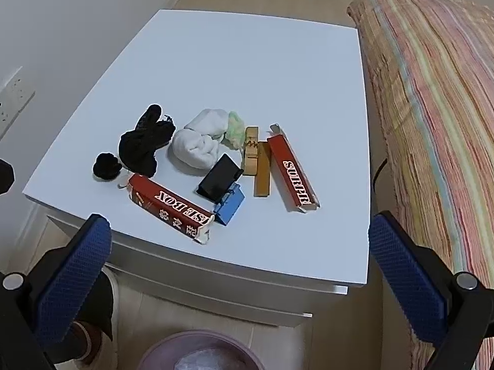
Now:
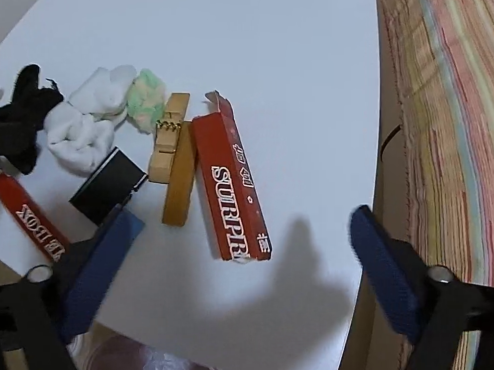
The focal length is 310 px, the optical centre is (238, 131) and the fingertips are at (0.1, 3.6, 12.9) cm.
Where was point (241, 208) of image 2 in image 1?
[302, 180]
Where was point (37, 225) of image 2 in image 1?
[174, 201]
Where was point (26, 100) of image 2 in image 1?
[153, 127]
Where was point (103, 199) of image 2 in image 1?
[218, 184]
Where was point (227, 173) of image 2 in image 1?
[292, 164]
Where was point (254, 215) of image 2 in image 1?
[307, 185]
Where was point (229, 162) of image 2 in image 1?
[292, 159]
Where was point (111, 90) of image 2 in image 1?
[221, 121]
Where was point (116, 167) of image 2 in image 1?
[224, 166]
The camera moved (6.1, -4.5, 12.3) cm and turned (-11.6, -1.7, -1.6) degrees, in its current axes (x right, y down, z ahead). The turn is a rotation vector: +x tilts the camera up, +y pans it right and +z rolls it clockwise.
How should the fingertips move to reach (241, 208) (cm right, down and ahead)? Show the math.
In image 1: (302, 180)
Lens distortion: small
With the camera's turn undone = (302, 180) rotated by (11.6, 1.7, 1.6) degrees = (310, 119)
Disparity in y = 119 - 208 = -89 px
Pixels from centre = 119 - 131 = -12 px
Depth = (focal length * move down - pixels from centre * move ahead) / disparity = (310 * (-4.5) - (-12) * 12.3) / (-89) = (-1395 - (-147.6)) / (-89) = -1247.4 / (-89) = 14.0 cm
Right of the camera = (x - centre x) * depth / focal length = (241 - 238) * 14.0 / 310 = 0.1 cm
Down from the camera = (y - centre y) * depth / focal length = (208 - 131) * 14.0 / 310 = 3.5 cm
Offset = (right, down, depth) - fingertips = (0.1, 3.5, 14.0) - (0.1, 3.6, 12.9) = (0.0, -0.1, 1.1) cm
Between the fingers? maybe
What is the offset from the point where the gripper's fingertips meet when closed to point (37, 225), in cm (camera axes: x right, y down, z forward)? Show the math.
In image 1: (174, 201)
Lens distortion: too large to triangulate
Depth by eye ≈ 13.5 cm
Right of the camera ≈ -10.8 cm
Down from the camera ≈ 5.0 cm
Offset = (right, down, depth) - fingertips = (-10.8, 5.0, 13.5) - (0.1, 3.6, 12.9) = (-10.9, 1.4, 0.6) cm
Between the fingers? no
